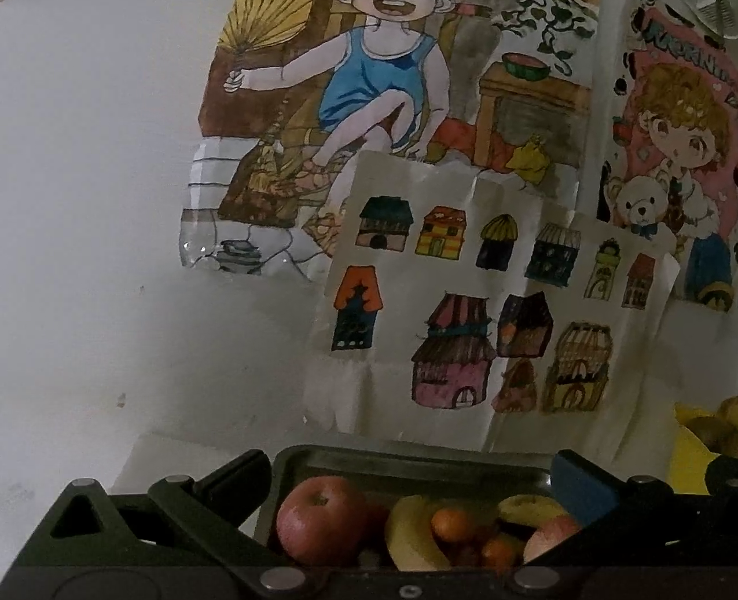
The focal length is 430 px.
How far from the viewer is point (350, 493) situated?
11.27 inches

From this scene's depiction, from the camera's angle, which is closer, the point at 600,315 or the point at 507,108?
the point at 507,108

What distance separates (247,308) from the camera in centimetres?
39.8

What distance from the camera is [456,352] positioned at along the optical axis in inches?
16.13

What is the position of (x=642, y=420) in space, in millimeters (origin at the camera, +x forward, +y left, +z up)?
(444, -336, -142)

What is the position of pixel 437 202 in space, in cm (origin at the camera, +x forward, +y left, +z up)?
(38.5, -6.0, 8.9)

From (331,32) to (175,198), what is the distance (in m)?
0.213

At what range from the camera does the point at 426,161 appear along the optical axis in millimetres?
386

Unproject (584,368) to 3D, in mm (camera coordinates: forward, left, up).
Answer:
(421, -230, -69)

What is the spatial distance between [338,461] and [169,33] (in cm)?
47.1

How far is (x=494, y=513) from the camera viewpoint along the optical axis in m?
0.366

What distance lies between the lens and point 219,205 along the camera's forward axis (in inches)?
14.97

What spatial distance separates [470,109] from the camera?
1.243ft

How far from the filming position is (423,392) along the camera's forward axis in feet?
1.351

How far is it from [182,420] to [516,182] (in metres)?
0.408

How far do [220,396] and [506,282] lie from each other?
0.300 meters

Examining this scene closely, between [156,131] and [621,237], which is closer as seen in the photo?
[156,131]

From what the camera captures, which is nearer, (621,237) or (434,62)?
(434,62)

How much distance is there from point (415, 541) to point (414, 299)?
21.6cm

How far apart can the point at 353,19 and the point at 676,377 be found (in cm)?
54.8

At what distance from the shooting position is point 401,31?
36.2cm
